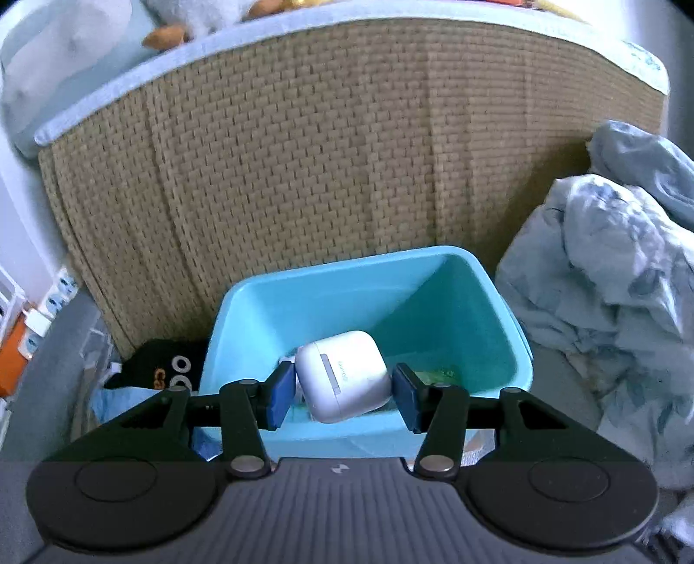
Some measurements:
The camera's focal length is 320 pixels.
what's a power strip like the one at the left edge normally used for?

Plugging in several electrical devices

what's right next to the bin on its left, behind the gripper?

A black cloth item with lettering

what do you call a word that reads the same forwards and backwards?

It's called a palindrome, like "level".

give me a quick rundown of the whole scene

A black two-fingered gripper is holding a small white rounded case over a light blue plastic bin. Behind the bin is a brown woven mat with a pale edge, and a crumpled pale blue-grey cloth or sheet is heaped on the right. Some soft toys and other bits are partly visible along the top, with a power strip off to the left.

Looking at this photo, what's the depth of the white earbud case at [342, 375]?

~0.134 m

